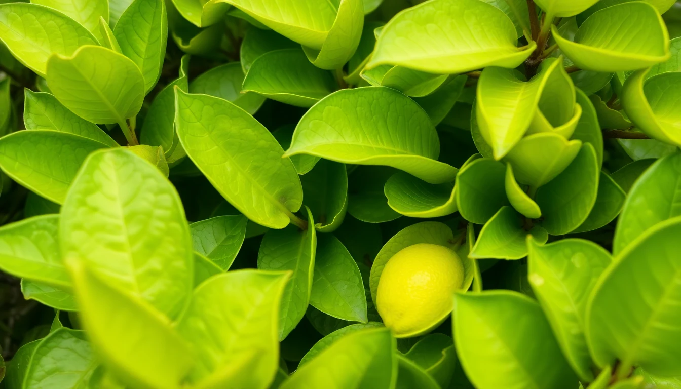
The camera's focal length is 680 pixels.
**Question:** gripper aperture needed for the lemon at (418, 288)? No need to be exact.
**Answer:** 5 cm.

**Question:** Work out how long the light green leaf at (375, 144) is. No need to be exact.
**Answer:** 11 cm.

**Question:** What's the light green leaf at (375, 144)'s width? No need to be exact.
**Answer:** 5 cm.

